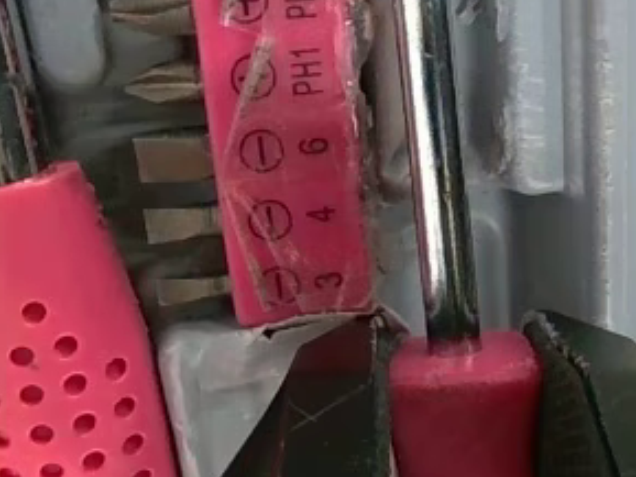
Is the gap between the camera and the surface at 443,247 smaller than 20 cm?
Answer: Yes.
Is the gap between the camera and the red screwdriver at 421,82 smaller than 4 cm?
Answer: No.
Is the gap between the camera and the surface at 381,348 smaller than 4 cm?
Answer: No.
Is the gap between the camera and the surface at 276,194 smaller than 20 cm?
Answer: Yes.
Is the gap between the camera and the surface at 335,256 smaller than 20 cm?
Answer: Yes.
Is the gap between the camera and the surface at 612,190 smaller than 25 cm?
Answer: Yes.
